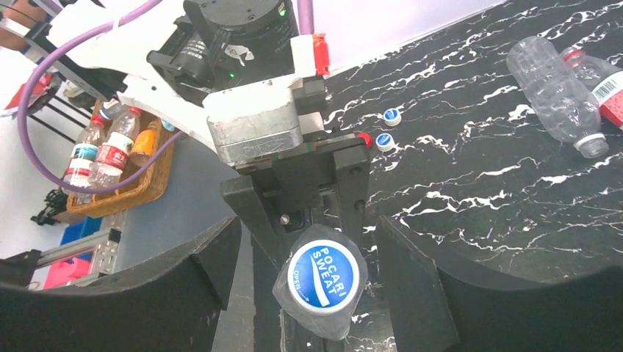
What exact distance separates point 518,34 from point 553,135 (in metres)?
0.238

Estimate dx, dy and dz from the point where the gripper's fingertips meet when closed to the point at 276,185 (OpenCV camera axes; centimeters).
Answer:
(-2.4, -1.4, 8.0)

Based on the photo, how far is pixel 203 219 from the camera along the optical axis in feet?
2.245

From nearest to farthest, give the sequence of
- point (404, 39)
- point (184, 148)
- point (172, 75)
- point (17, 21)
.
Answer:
point (172, 75) < point (17, 21) < point (404, 39) < point (184, 148)

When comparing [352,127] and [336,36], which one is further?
[336,36]

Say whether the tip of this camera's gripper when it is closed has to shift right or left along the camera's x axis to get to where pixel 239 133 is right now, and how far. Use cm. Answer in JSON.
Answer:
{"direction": "left", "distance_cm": 3.2}

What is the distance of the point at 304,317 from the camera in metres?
0.130

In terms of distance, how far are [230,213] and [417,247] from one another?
23.52 inches

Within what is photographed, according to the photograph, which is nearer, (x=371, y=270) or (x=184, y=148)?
(x=371, y=270)

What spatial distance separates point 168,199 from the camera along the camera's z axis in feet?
2.501

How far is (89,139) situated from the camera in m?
0.822

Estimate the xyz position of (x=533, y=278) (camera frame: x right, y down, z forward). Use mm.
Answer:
(279, 125, 398)

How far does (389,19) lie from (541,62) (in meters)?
0.342

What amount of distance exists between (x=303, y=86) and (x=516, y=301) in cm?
12.5

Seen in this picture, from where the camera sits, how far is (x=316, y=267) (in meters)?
0.127

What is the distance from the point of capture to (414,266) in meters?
0.092

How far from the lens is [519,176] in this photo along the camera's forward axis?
18.14 inches

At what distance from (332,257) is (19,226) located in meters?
2.664

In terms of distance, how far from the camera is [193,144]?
0.823 metres

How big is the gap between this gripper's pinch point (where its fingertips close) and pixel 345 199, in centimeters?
7.2

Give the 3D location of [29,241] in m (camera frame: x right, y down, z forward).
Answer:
(-1.825, 0.403, 2.031)

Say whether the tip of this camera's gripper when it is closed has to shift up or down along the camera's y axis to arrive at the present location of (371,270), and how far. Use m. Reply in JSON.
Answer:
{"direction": "down", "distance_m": 0.122}

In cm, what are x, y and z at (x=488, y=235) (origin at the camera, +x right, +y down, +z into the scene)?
(24.7, 7.9, 44.2)

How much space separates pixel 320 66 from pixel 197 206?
24.80 inches

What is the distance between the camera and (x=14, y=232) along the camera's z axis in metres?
1.974

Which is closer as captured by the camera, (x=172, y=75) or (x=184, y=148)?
(x=172, y=75)

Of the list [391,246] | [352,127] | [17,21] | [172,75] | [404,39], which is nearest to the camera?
[391,246]
